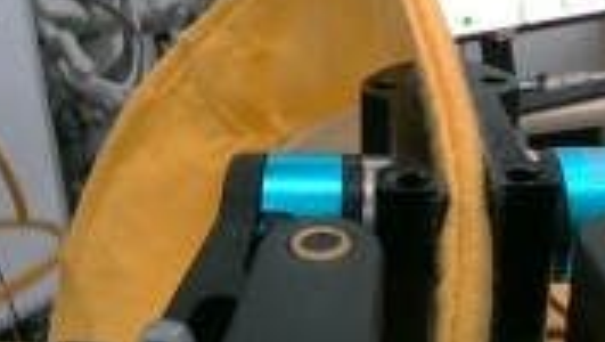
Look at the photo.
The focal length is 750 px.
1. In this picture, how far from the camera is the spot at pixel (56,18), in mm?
3067 millimetres
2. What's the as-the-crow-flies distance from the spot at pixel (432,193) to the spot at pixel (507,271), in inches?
0.5 inches
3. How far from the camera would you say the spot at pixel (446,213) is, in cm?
8.5 centimetres
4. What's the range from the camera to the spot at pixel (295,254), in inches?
2.8 inches
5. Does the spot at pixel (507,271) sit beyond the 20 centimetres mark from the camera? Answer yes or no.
no
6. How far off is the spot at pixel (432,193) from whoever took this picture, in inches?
3.3 inches
